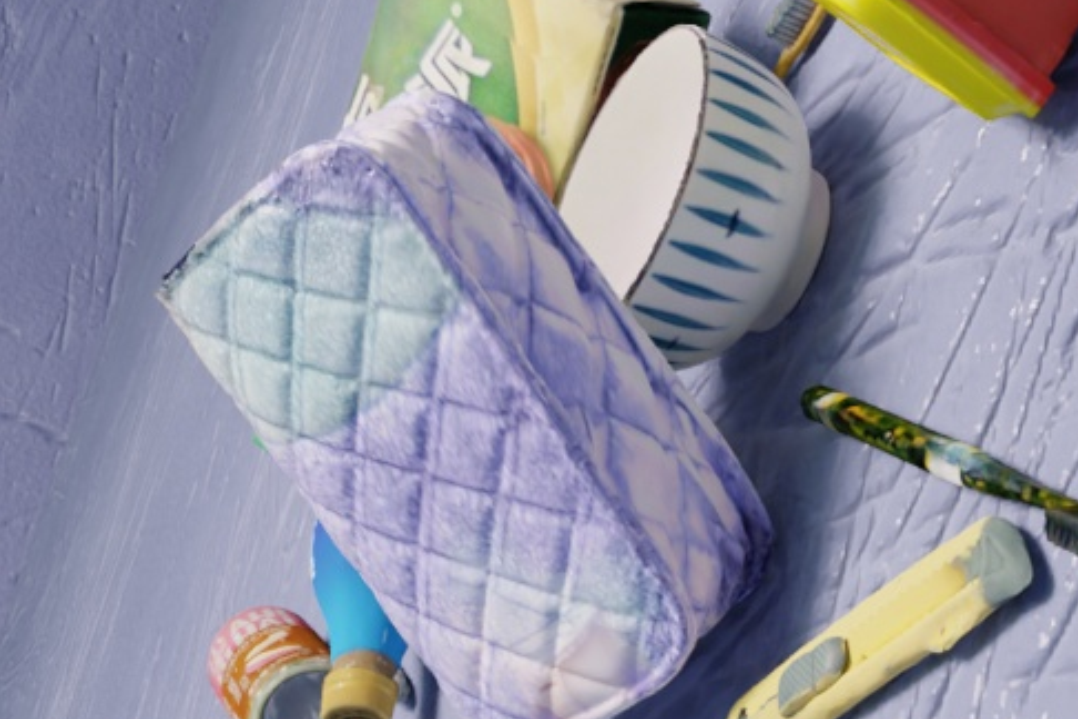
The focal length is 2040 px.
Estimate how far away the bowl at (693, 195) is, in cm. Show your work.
Edge pixels: (619, 76), (791, 311)
True size ≈ 9.7 cm
Size in the image = sqrt((791 - 619)^2 + (311 - 76)^2) = 291 px
Distance = focal length * true size / size in the image = 2040 * 9.7 / 291 = 68.0 cm
